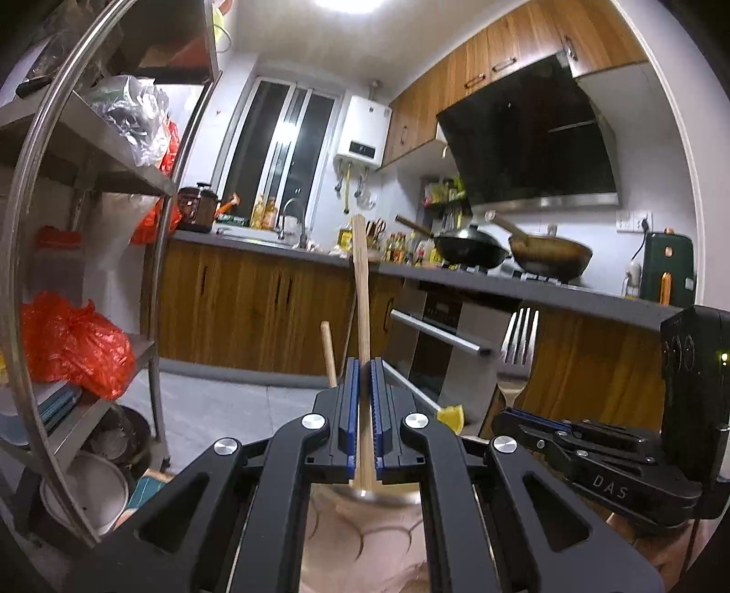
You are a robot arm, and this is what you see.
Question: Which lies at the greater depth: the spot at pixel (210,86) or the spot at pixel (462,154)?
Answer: spot at pixel (462,154)

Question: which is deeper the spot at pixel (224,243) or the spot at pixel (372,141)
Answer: spot at pixel (372,141)

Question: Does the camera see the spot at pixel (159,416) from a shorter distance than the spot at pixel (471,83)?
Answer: Yes.

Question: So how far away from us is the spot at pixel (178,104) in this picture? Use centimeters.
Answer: 102.9

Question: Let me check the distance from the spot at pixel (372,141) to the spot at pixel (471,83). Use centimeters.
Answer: 97.9

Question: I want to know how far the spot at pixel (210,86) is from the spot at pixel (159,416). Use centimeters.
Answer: 100.7

